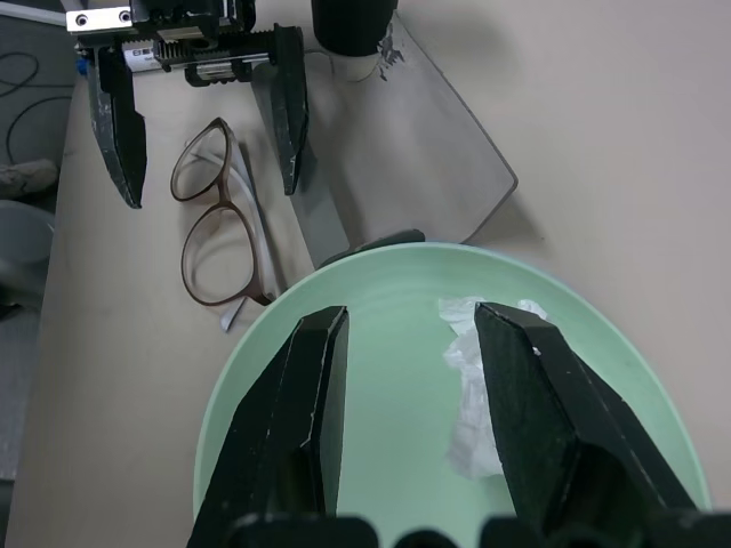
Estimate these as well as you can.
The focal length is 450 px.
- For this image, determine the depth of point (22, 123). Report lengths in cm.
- 106.1 centimetres.
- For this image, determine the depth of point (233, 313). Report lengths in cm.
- 20.1 centimetres.
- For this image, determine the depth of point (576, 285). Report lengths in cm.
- 22.0 centimetres.
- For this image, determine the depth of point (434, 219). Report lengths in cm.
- 23.1 centimetres.
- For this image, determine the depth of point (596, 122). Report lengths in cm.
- 27.3 centimetres.
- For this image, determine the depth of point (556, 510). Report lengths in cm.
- 6.6 centimetres.
